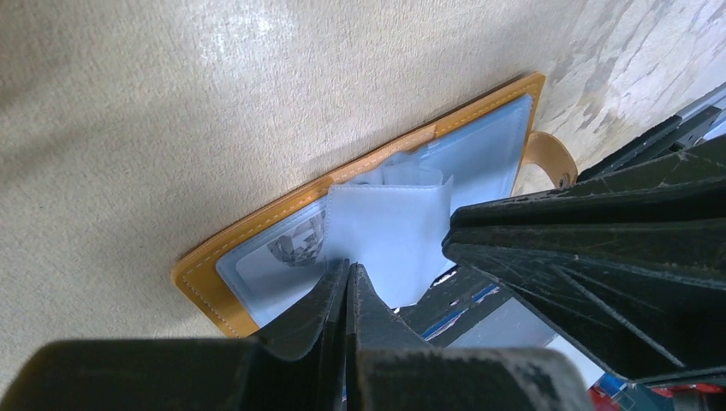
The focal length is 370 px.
**Moving the gripper left: does that take it away from the tan wallet at (195, 277)? Write 1 for yes and 0 for no.**
0

**Could you check whether the gripper is right or left of the card holder at (220, 299) in this image?**
Right

